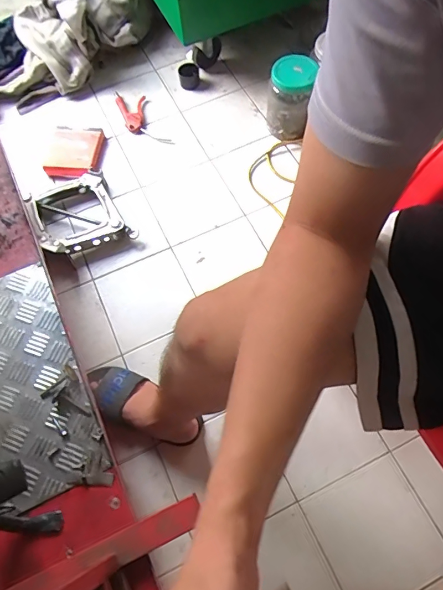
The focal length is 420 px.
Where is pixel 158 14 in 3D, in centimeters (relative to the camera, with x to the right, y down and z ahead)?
(-17.2, -76.0, 110.4)

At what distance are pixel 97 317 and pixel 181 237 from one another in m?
0.272

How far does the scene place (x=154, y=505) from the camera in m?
0.789

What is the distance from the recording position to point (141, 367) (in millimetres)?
886

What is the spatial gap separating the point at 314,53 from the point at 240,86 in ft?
0.769

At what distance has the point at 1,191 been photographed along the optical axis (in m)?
0.824

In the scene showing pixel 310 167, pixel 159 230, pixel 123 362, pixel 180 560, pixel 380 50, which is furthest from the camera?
pixel 159 230

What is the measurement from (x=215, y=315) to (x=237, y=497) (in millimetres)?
163

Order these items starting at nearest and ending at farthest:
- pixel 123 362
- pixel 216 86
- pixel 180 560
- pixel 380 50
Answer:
pixel 380 50
pixel 180 560
pixel 123 362
pixel 216 86

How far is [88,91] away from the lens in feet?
3.694

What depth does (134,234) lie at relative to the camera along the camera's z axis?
3.181 feet

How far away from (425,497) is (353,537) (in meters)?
0.151

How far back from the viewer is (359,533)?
2.506 ft

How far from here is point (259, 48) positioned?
4.027 ft

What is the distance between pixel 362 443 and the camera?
801mm

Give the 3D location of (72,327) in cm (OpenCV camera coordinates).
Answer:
(-31.2, 6.8, 87.5)

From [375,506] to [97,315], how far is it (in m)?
0.656

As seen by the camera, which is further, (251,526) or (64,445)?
(64,445)

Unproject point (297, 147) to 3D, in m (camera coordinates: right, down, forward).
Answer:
(0.191, -0.375, 1.056)

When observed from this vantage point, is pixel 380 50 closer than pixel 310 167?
Yes

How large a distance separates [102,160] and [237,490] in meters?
0.949

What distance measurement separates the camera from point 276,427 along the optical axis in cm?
28.9

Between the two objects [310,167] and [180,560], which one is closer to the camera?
[310,167]
